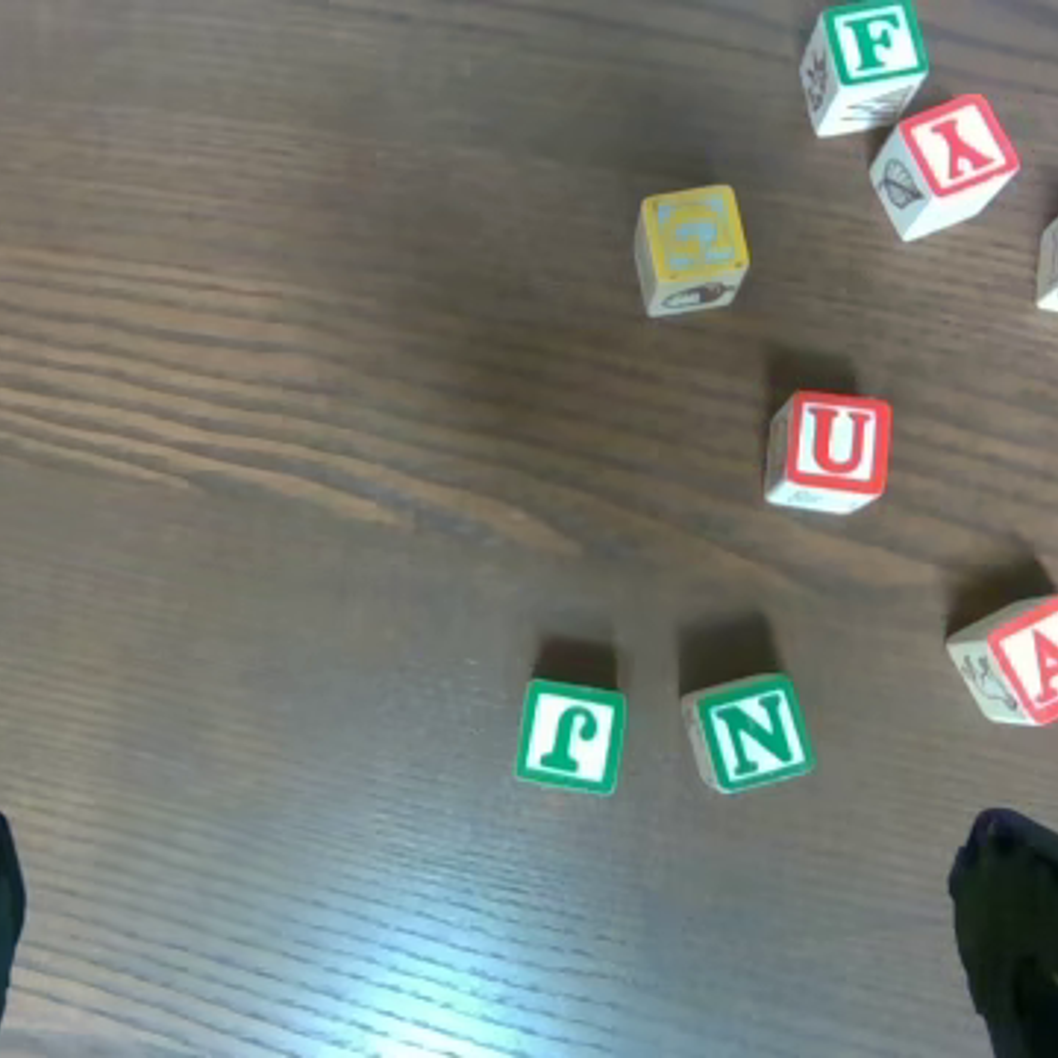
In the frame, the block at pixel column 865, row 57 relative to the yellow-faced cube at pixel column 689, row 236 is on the right.
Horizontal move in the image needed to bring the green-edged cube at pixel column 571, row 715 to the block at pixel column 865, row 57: right.
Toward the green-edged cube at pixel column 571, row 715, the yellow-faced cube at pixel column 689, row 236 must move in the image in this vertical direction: down.
